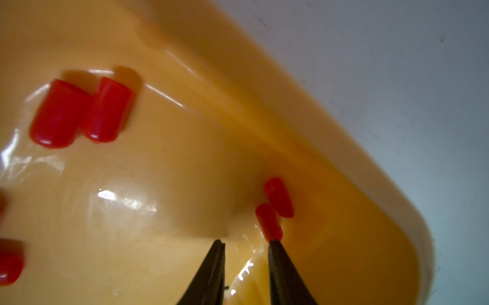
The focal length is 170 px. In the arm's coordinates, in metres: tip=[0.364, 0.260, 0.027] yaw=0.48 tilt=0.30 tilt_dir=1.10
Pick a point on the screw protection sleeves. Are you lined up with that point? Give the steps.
Screw protection sleeves: at (269, 222)
Going straight down, the gripper lands at: (242, 236)
Error right in the picture ≈ 0.016 m
Error up in the picture ≈ 0.009 m
Picture right, in the arm's axes = (cos(yaw), sin(yaw)) = (cos(0.48), sin(0.48)) = (0.887, 0.462)
Picture up, in the arm's axes = (-sin(yaw), cos(yaw)) = (-0.462, 0.887)
Move = error right × picture right + error up × picture up = 0.016 × (0.887, 0.462) + 0.009 × (-0.462, 0.887) = (0.010, 0.015) m
Target = tip + move = (0.364, 0.260) + (0.010, 0.015) = (0.374, 0.275) m
Distance to move = √(0.010² + 0.015²) = 0.018 m
Lined up (within 0.02 m)? 0.018 < 0.02, so yes
